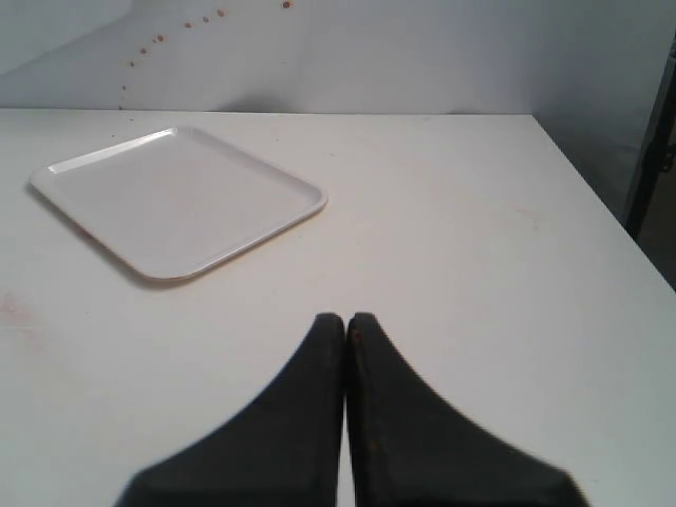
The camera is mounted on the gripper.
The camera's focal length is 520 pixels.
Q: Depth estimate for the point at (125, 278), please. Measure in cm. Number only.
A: 41.7
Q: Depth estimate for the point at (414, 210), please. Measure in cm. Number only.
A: 51.4
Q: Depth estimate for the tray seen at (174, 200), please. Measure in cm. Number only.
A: 51.7
